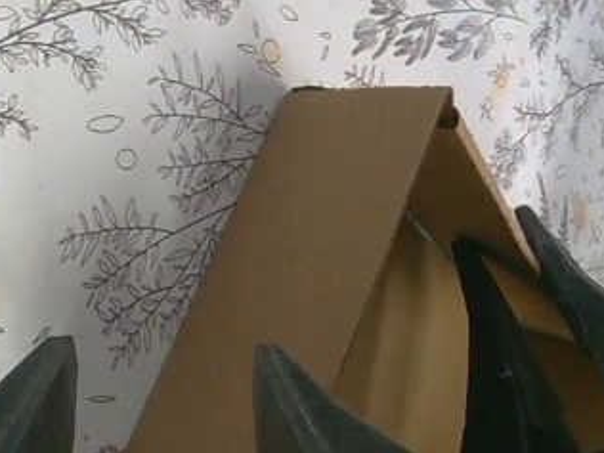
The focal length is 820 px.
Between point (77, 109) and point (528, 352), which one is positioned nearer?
point (77, 109)

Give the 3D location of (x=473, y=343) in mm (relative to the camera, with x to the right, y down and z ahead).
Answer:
(50, 35, 253)

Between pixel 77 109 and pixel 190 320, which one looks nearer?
pixel 77 109

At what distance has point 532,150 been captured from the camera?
1.217 ft

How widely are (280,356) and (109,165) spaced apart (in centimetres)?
9.8

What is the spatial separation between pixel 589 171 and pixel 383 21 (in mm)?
170

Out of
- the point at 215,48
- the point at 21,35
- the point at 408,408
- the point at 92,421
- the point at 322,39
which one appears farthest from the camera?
the point at 408,408

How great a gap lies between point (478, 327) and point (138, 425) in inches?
4.16

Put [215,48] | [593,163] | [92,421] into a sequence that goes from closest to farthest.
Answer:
[92,421] → [215,48] → [593,163]

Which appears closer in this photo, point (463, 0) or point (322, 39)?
point (322, 39)

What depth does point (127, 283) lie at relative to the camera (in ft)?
0.711

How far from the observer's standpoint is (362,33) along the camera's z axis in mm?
282

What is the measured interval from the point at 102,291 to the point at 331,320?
0.060 m

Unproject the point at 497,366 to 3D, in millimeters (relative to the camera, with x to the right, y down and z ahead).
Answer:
(54, 40, 241)

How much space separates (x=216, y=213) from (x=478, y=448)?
9.5 centimetres

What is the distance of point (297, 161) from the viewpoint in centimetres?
23.3

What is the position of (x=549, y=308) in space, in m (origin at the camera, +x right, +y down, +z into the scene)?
(0.079, 0.027, 0.280)

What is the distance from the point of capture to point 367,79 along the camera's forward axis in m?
0.286

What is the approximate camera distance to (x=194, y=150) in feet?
0.756

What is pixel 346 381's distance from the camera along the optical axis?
0.286 m

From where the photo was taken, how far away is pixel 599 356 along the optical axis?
22.2 cm

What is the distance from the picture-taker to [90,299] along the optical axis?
0.208 meters

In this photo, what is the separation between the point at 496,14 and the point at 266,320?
0.621 ft
